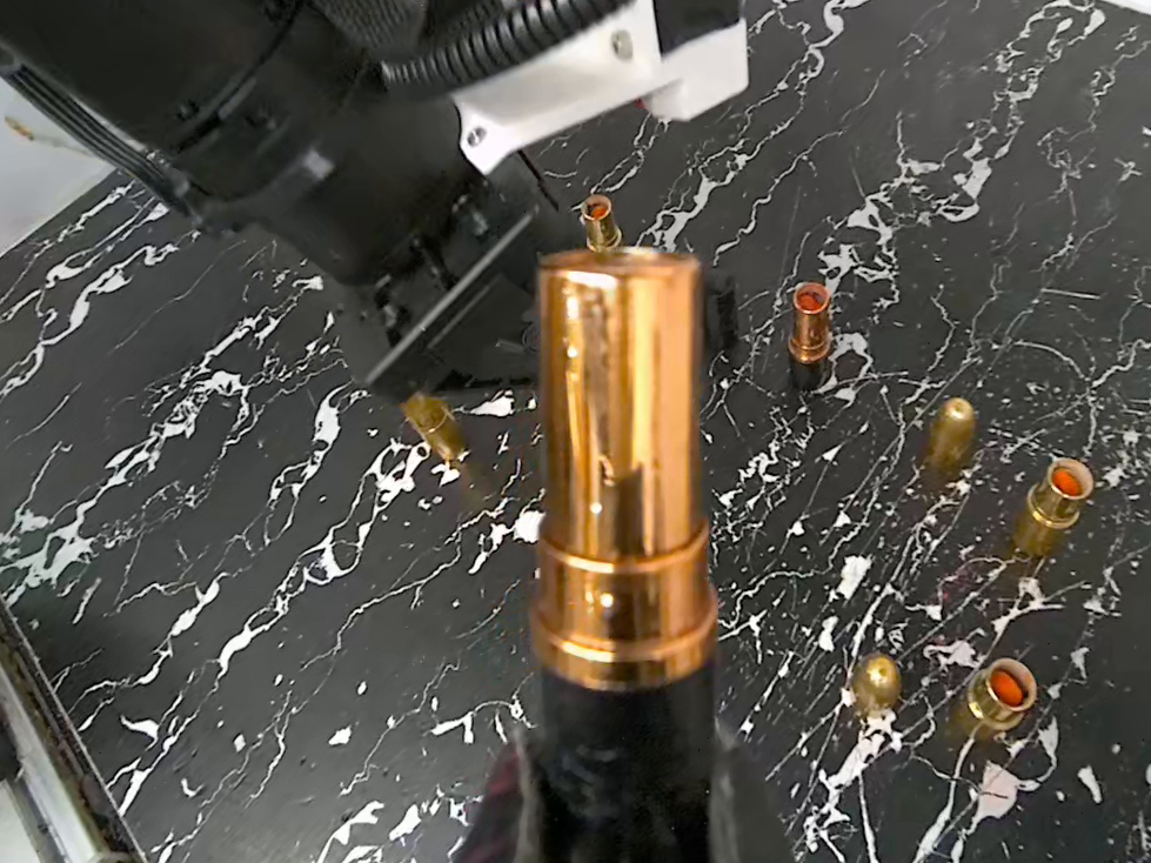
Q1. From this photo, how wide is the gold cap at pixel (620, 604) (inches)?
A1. 0.6 in

